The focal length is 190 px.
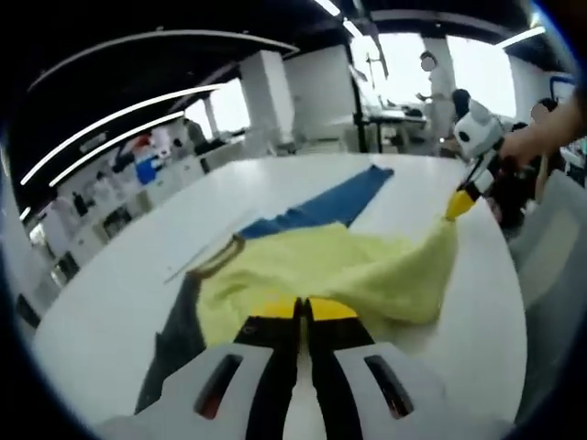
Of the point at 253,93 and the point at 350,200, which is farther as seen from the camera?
the point at 253,93

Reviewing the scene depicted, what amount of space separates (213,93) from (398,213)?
6.166 m

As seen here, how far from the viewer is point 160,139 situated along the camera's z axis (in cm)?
437.7

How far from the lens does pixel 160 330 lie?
206 millimetres

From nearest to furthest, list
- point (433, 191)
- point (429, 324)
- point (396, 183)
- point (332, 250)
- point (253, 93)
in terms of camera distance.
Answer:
1. point (429, 324)
2. point (332, 250)
3. point (433, 191)
4. point (396, 183)
5. point (253, 93)

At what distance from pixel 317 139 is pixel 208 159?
2.839 meters

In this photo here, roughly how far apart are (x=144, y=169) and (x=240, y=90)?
3.780m

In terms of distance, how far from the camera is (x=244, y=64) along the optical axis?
3.335 m

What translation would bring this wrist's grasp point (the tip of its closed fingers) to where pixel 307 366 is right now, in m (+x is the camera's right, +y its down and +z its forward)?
(0.009, 0.101, 0.030)

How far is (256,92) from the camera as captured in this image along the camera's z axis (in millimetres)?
3653

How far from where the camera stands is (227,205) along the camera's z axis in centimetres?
55.4

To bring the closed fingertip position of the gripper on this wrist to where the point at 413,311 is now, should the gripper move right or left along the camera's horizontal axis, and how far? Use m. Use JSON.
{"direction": "right", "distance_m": 0.110}

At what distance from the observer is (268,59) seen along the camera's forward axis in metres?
3.245

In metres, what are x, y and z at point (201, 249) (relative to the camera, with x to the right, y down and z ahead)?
(-0.215, 0.073, 0.378)

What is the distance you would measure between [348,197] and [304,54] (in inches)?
198.79

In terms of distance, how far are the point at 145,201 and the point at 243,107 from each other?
3.732m

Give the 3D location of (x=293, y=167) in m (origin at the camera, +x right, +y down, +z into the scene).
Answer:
(-0.031, -0.190, 0.744)

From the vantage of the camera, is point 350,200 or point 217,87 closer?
point 350,200

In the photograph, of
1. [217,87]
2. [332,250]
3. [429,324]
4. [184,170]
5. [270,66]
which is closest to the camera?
[429,324]

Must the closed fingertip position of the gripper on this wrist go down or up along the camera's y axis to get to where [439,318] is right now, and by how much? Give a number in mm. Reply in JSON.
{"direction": "down", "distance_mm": 67}

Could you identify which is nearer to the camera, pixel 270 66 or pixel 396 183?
pixel 396 183

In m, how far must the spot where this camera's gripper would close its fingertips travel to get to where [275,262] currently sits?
0.176

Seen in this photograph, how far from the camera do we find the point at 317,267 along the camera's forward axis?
0.274 meters

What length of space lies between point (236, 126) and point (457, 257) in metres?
5.562

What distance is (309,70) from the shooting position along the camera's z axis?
3.786 meters

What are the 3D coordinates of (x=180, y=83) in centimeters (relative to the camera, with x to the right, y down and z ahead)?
(-306.5, -335.6, 336.6)

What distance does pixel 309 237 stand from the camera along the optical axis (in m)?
0.335
